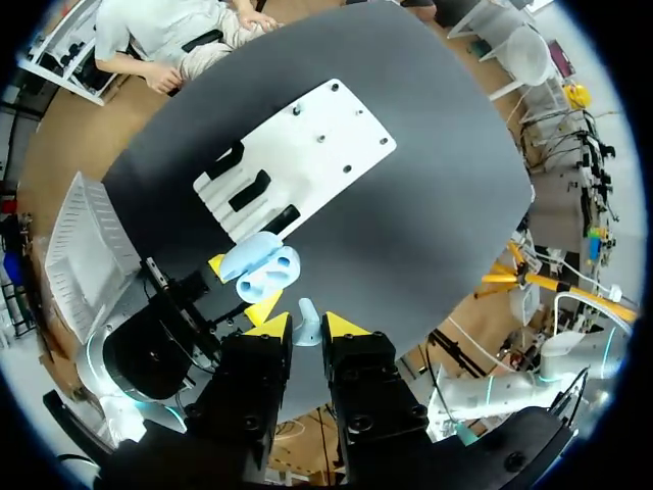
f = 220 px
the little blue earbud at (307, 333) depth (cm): 9.6
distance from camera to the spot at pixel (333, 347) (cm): 8.0
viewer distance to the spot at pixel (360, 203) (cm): 32.4
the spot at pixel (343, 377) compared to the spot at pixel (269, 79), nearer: spot at pixel (343, 377)
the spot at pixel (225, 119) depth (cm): 29.5
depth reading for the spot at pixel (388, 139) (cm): 31.2
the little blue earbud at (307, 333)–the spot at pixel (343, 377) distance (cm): 3.4
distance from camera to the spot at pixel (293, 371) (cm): 34.5
